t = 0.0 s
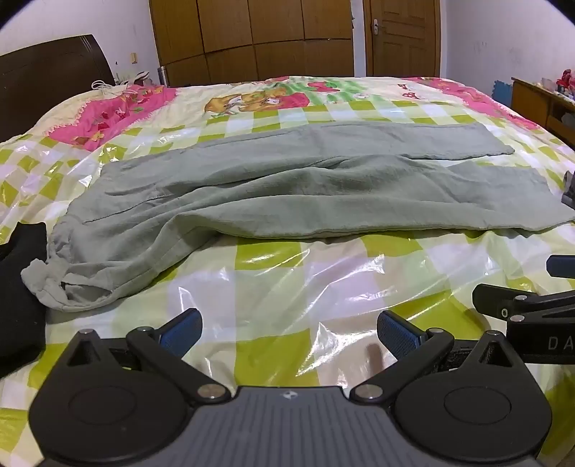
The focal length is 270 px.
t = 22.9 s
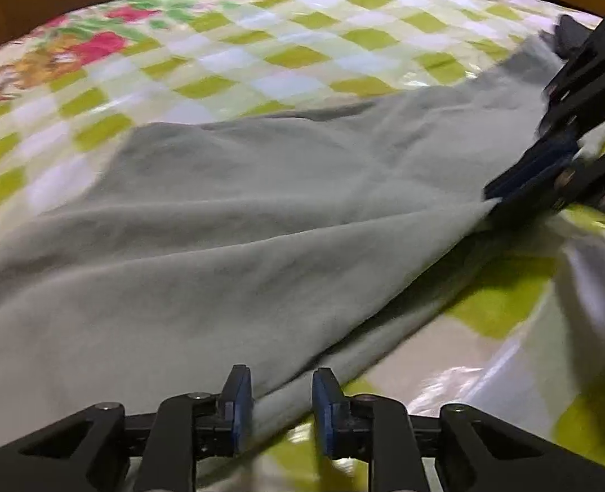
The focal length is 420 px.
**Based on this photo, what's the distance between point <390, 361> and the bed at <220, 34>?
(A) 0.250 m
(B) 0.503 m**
B

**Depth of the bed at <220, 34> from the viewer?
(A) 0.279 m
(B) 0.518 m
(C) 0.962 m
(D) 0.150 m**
B

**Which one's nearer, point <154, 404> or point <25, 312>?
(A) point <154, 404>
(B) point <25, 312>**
A

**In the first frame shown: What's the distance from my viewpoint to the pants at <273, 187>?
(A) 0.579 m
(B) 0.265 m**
B

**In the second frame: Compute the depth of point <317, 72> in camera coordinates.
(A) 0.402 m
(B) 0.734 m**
A

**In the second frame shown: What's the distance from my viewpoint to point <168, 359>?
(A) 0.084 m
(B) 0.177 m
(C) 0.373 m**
B

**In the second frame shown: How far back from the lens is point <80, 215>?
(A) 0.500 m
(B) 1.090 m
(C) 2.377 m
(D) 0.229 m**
D

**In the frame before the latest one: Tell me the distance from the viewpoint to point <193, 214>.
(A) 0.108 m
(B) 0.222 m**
B

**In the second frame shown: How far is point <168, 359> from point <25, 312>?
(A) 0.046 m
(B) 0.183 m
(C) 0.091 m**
C

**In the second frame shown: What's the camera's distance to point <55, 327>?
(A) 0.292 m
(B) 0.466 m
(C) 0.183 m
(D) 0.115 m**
C

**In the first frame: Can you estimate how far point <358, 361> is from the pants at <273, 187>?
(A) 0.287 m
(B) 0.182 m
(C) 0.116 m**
B

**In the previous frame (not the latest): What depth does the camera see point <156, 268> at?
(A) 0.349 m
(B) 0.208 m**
B

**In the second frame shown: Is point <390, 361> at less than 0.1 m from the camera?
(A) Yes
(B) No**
B

